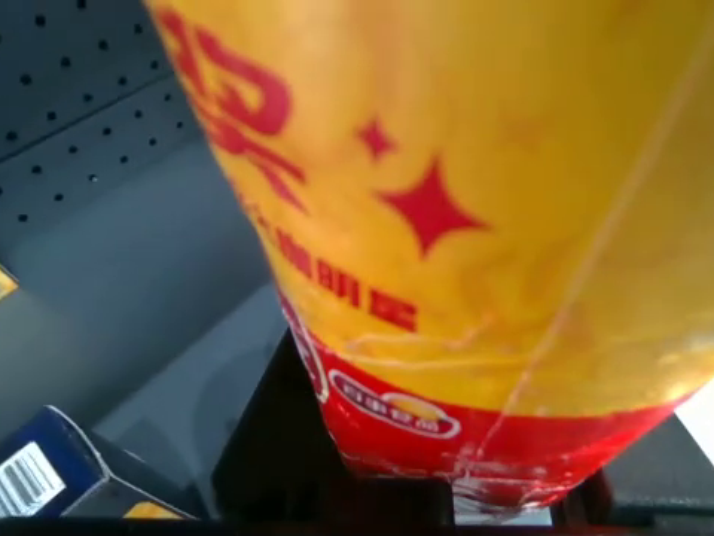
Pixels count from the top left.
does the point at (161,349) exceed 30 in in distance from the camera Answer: no
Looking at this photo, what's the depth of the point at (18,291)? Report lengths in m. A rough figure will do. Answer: 0.37
